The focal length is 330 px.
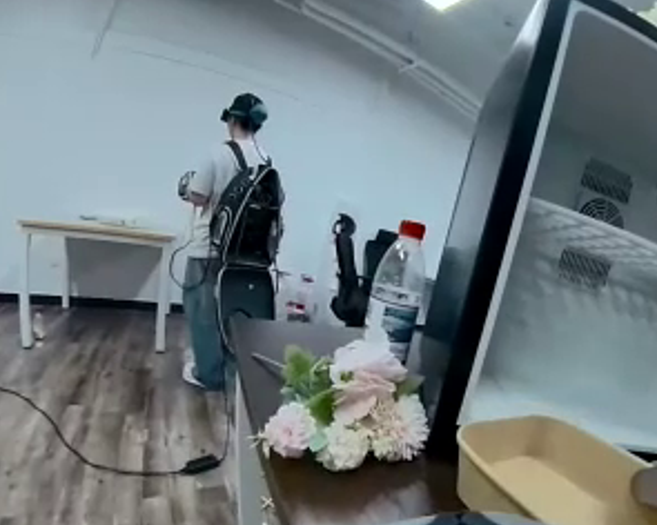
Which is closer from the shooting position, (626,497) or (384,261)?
(626,497)

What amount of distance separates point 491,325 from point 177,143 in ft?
10.931

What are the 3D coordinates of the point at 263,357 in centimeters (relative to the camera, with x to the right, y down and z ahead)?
(-9.7, 13.2, 49.7)

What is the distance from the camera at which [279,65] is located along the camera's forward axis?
321.8 cm

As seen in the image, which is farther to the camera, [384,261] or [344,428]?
[384,261]

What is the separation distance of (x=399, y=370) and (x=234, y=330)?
39.3 centimetres

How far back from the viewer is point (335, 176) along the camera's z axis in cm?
340.0

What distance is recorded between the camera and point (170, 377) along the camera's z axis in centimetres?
202.6

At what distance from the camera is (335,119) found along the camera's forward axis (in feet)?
11.043

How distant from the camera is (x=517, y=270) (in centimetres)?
44.1

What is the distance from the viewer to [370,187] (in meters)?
3.469

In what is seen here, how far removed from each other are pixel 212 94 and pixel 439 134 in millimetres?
2240

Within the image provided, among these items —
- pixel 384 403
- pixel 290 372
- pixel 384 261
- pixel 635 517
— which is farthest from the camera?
pixel 384 261

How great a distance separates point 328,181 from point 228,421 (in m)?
2.386

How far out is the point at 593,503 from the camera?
14.5 cm

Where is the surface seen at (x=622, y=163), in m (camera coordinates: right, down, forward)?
(0.430, -0.188, 0.398)

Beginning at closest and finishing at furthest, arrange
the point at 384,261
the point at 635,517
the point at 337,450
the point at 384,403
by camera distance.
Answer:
1. the point at 635,517
2. the point at 337,450
3. the point at 384,403
4. the point at 384,261

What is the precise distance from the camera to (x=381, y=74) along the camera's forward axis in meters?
3.429

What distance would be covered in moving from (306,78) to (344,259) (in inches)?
70.05

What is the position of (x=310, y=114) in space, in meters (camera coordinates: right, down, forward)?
(-0.216, -1.387, 3.315)

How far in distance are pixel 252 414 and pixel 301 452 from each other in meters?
0.106

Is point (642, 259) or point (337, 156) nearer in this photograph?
point (642, 259)

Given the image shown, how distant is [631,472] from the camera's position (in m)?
0.129
